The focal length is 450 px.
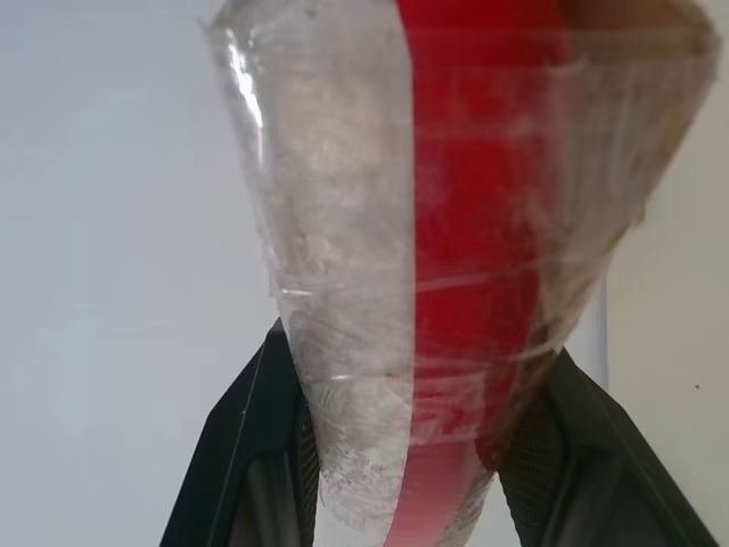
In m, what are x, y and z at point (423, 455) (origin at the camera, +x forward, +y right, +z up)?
(0.068, 0.009, -0.028)

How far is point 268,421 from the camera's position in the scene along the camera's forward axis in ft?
0.20

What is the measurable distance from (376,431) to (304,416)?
11 mm

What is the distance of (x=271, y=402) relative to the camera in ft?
0.21

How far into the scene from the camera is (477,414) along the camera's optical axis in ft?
0.21

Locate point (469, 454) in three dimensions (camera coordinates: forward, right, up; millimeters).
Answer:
(70, 16, -28)

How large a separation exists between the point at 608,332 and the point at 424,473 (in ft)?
1.72

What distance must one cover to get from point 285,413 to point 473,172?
4.5cm

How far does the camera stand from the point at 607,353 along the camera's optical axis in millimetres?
521

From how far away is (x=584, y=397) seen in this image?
0.222ft

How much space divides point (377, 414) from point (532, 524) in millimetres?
30

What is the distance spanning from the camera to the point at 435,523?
0.08m

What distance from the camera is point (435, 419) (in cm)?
6.3

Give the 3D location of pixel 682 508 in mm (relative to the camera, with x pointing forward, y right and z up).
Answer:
(60, 43, -32)

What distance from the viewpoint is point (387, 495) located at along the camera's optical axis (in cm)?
7.6

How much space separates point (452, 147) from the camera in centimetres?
7.1

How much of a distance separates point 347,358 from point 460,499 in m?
0.04
